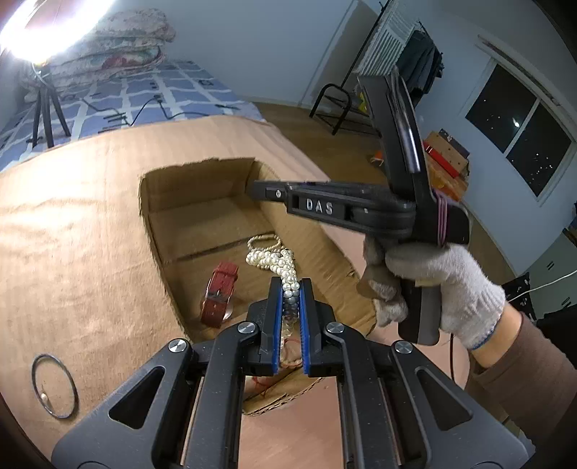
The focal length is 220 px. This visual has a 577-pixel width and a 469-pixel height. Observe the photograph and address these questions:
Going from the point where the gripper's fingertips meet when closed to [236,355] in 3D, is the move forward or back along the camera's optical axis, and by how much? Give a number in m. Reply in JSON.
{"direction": "back", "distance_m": 0.067}

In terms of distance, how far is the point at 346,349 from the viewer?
0.068m

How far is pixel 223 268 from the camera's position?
0.599 feet

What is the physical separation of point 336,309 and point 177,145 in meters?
0.383

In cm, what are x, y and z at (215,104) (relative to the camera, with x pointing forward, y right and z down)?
(58.0, -22.3, -37.6)

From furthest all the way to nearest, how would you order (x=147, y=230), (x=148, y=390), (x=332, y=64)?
1. (x=332, y=64)
2. (x=147, y=230)
3. (x=148, y=390)

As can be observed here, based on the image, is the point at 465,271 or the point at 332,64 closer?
the point at 465,271

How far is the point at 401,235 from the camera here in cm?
11.1

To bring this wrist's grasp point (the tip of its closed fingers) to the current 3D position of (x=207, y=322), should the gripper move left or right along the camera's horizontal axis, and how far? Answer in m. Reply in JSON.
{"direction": "left", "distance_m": 0.066}

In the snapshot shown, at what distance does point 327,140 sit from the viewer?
1576mm

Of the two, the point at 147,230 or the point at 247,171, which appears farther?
the point at 247,171

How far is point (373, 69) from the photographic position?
145.7 centimetres

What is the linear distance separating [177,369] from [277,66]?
197.1 cm

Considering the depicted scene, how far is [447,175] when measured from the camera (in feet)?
4.440

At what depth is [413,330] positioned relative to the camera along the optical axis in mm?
151

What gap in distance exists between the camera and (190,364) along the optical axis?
6.2 centimetres

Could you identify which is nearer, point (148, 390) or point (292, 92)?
point (148, 390)

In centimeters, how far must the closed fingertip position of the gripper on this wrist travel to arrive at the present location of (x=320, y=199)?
5.5

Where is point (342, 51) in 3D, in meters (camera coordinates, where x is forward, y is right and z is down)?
(1.599, 0.519, -1.703)

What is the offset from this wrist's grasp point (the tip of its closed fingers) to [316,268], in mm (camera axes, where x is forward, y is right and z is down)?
(134, 33, 14)

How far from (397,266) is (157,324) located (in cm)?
21.4

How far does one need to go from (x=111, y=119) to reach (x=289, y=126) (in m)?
1.306

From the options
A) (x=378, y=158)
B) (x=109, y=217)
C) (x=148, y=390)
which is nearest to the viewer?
(x=148, y=390)

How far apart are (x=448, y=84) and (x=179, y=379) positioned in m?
3.454

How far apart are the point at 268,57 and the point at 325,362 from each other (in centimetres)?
190.3

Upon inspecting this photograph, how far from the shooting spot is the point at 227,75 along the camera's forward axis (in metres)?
1.318

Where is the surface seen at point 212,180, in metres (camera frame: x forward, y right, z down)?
(0.285, -0.103, -0.065)
